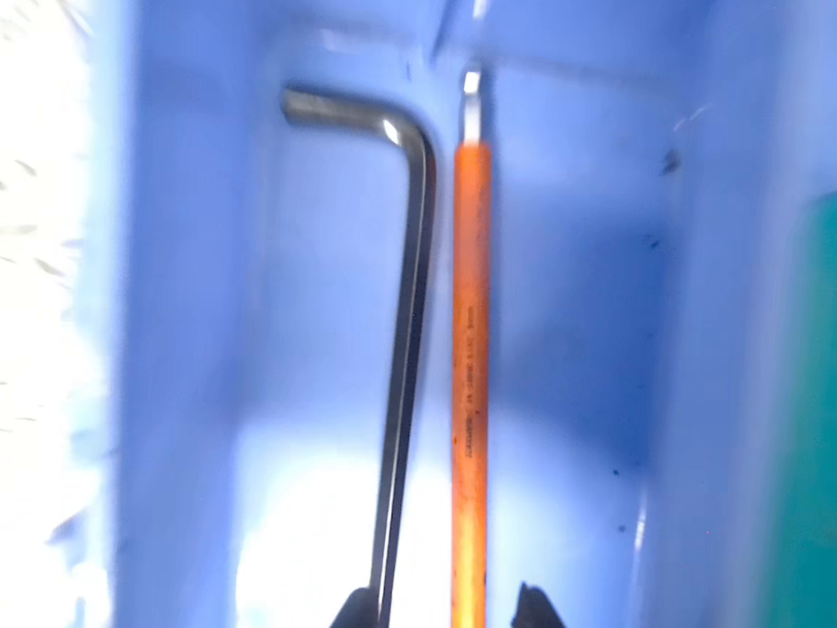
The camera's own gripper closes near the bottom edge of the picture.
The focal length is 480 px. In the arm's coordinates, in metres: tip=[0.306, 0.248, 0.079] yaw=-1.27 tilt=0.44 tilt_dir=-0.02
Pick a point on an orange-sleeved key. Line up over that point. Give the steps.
Orange-sleeved key: pixel (472, 156)
Where the gripper would land: (415, 494)
Offset right in the picture ≈ 0.016 m
Offset up in the picture ≈ 0.099 m
Picture right, in the arm's axes = (cos(yaw), sin(yaw)) = (cos(-1.27), sin(-1.27)) = (0.296, -0.955)
Picture up, in the arm's axes = (-sin(yaw), cos(yaw)) = (0.955, 0.296)
Move = offset right * picture right + offset up * picture up = 0.016 * (0.296, -0.955) + 0.099 * (0.955, 0.296) = (0.099, 0.014) m
Target = tip + move = (0.306, 0.248) + (0.099, 0.014) = (0.405, 0.262) m
Length of the move = sqrt(0.099^2 + 0.014^2) = 0.100 m
Lined up already (within 0.02 m)? 0.100 >= 0.02, so no
